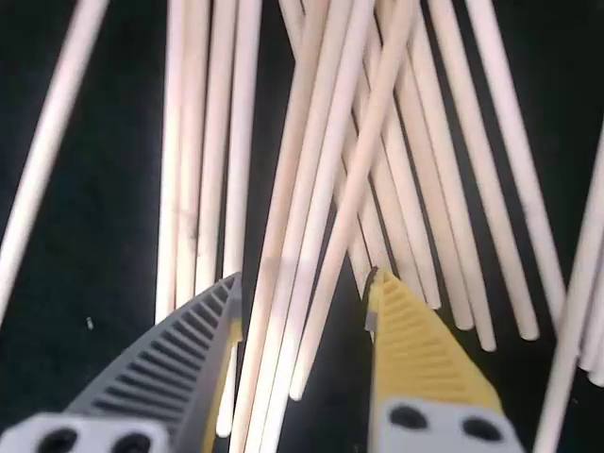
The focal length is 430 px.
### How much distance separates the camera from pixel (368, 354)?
0.15 meters

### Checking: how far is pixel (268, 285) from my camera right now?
0.14 meters

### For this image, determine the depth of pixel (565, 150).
0.13 meters

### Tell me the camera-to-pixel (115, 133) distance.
0.13 meters

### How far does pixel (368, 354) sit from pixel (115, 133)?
0.11 meters

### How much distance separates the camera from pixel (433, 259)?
0.14 meters

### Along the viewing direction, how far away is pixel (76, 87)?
0.13 meters

